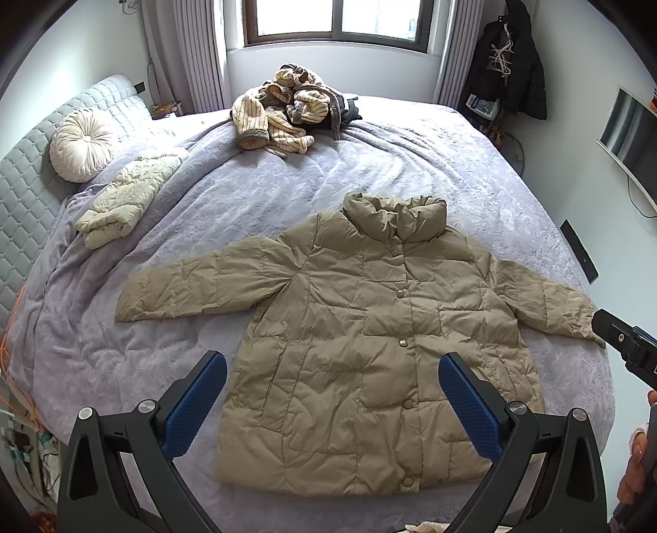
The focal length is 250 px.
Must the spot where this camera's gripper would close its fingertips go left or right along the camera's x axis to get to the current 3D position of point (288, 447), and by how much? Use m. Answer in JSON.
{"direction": "left", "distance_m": 0.062}

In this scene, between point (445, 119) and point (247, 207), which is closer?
point (247, 207)

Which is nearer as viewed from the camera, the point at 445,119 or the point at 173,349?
the point at 173,349

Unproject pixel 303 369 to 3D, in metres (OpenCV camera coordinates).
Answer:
(-0.044, 0.137, 0.381)

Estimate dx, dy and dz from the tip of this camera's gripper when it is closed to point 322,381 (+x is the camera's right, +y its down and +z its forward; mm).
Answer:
(-13, 117, 238)

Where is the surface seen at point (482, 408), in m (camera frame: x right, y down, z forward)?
(0.054, 0.045, 0.071)

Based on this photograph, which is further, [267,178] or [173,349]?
[267,178]

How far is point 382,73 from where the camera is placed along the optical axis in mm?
1345

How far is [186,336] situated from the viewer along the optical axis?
435 mm

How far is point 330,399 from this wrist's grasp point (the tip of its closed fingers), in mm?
260

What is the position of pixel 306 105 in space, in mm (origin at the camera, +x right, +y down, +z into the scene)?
(-94, -649, 772)

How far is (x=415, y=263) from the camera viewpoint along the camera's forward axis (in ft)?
1.71

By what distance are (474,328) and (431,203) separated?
0.32 meters

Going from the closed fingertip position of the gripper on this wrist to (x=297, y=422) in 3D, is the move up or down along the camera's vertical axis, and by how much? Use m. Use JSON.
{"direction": "down", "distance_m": 0.170}

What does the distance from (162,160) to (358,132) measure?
2.402ft

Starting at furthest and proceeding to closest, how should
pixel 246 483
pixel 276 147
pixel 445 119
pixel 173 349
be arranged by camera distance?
pixel 445 119, pixel 276 147, pixel 173 349, pixel 246 483

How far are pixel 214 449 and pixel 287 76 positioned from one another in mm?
1253

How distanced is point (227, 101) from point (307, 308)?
1841mm

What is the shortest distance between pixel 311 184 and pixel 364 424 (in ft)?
2.00

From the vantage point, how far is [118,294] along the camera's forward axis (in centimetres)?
47.6

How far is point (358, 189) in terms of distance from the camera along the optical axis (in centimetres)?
66.7

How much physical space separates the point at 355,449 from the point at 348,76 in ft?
6.63

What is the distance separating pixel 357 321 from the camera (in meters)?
0.44

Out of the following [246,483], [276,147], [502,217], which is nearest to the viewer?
[246,483]

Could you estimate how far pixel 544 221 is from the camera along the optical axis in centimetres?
61.3

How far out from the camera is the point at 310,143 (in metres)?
0.77

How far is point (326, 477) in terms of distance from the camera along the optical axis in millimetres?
280
